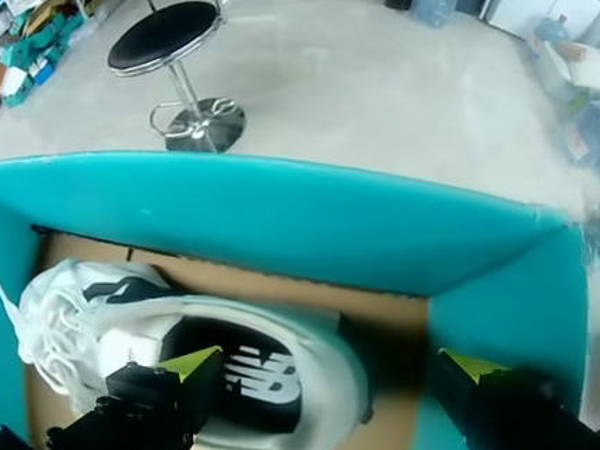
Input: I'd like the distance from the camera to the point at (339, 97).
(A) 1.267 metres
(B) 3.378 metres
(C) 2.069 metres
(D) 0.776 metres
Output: A
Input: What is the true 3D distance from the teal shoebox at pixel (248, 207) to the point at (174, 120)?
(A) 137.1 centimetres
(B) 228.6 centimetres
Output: A
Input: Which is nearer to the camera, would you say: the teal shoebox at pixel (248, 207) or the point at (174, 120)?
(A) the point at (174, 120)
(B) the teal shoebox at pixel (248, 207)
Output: B
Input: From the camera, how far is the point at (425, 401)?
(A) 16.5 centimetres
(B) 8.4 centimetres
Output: A
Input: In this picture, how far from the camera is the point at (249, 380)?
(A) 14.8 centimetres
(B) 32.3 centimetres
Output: A
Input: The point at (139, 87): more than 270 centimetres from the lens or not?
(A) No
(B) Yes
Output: A
